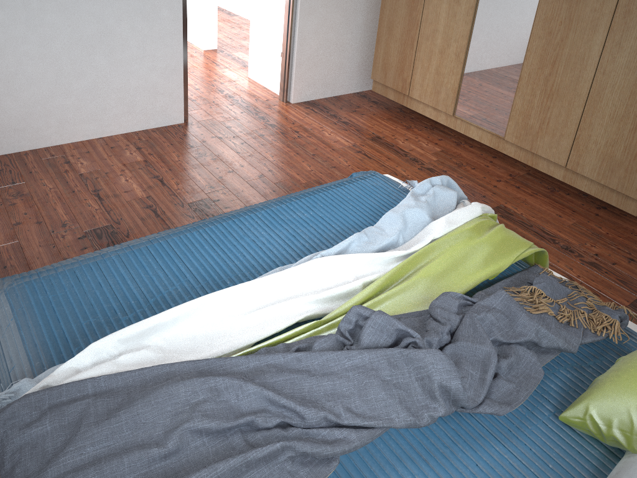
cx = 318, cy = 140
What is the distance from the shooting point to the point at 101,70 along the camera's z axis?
3.40m

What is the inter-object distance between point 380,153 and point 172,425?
2643 mm

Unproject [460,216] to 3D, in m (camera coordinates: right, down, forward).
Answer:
(0.60, 0.32, 2.29)

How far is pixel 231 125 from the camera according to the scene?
12.9ft

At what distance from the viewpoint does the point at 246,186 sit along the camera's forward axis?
316 cm

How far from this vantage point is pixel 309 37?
429cm

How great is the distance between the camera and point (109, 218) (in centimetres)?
275

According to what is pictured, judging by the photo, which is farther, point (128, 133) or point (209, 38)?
point (209, 38)

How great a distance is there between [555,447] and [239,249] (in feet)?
4.01

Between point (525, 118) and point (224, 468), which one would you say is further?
point (525, 118)

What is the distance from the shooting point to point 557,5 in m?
3.11

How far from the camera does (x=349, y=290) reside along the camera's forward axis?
1.87m

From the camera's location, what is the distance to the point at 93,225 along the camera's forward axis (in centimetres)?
268

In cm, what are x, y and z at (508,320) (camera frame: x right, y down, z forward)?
(60, 57, 172)

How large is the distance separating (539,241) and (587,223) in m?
0.44

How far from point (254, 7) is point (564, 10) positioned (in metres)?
2.52

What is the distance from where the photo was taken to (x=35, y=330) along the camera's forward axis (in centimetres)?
166

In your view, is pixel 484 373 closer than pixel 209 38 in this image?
Yes

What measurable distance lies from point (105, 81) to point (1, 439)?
2.52m

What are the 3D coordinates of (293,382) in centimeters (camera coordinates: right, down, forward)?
(-6, 62, 140)

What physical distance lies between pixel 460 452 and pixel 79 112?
291cm

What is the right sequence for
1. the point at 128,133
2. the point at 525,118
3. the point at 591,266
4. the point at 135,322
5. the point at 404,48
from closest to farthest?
the point at 135,322, the point at 591,266, the point at 525,118, the point at 128,133, the point at 404,48

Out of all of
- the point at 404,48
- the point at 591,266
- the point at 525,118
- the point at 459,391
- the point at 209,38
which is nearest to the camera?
the point at 459,391
